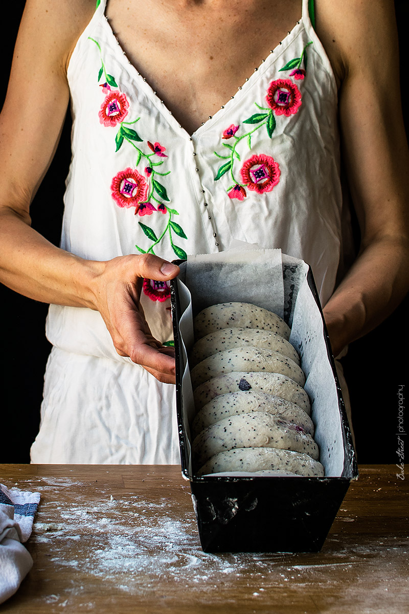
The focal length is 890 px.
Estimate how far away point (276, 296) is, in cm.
82.4
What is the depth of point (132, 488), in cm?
77.1
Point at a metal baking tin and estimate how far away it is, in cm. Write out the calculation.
Location: (264, 497)
Edges: (175, 261), (291, 550)
Span in pixels = sqrt((291 - 175)**2 + (550 - 261)**2) = 311 px
True span ~ 21.8 cm
Depth = focal length * true span / span in pixels = 890 * 21.8 / 311 = 62.4 cm
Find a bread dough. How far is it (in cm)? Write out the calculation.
Location: (262, 461)
Edges: (207, 461), (321, 464)
Span in pixels = sqrt((321 - 207)**2 + (464 - 461)**2) = 114 px
True span ~ 8.6 cm
Depth = focal length * true span / span in pixels = 890 * 8.6 / 114 = 67.1 cm
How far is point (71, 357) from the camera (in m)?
0.943
